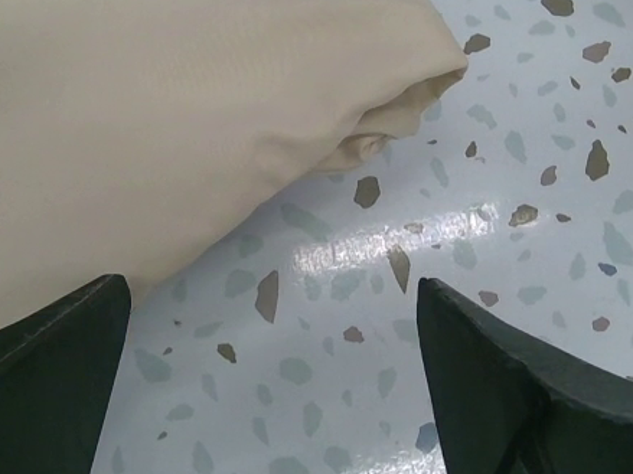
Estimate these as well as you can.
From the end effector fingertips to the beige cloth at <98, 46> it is 90 mm.
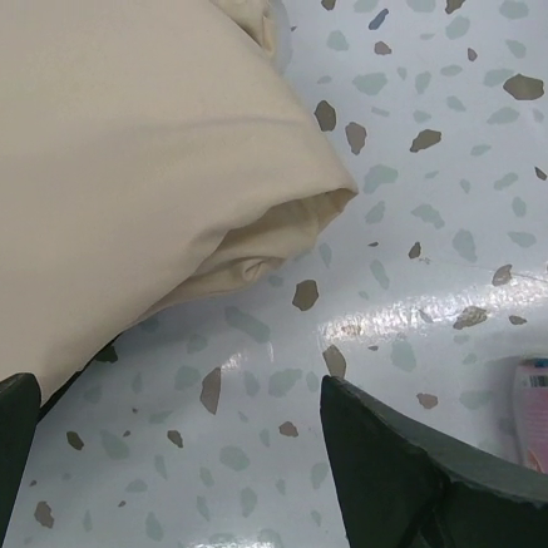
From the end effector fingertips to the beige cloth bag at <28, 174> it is 91 mm.
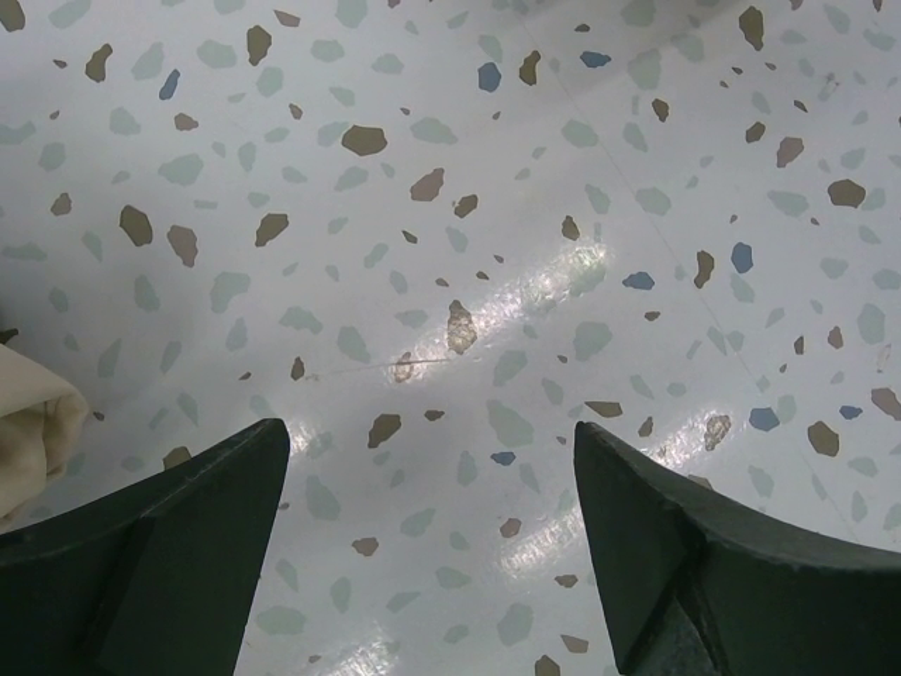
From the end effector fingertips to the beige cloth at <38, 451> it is 108 mm.
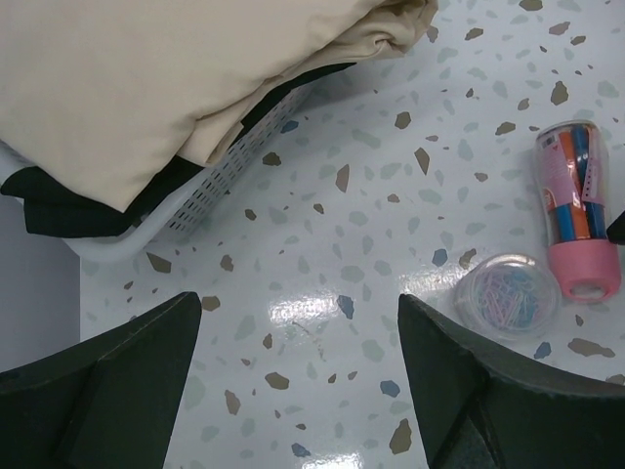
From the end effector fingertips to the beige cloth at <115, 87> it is 184 mm.
